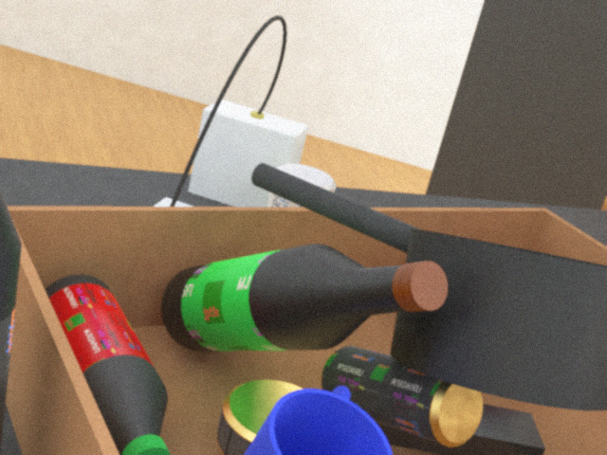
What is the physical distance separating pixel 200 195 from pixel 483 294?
0.594m

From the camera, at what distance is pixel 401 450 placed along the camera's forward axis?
2.255ft

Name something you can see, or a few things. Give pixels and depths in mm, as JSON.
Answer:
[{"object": "mug", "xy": [319, 427], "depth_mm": 525}, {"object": "can", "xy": [404, 395], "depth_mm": 614}]

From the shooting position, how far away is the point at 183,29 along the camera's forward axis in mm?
3734

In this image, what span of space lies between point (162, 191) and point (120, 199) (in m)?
0.066

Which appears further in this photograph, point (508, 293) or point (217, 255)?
point (217, 255)

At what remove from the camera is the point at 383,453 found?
1.631 feet

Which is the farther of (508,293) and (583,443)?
(583,443)

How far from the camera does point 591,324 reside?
0.548m

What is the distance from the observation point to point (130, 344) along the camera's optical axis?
621 millimetres

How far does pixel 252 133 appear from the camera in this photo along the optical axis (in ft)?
3.400

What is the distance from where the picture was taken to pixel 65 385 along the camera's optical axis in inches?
19.37

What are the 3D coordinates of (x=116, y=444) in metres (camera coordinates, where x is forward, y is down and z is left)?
(0.566, 0.145, 0.125)

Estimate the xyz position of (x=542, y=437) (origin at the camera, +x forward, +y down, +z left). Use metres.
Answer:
(0.751, 0.186, -0.212)

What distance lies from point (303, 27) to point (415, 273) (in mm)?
3221

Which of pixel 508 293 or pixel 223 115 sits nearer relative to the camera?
pixel 508 293

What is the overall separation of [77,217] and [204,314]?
13.2cm

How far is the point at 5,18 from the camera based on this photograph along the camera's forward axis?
3.919 m
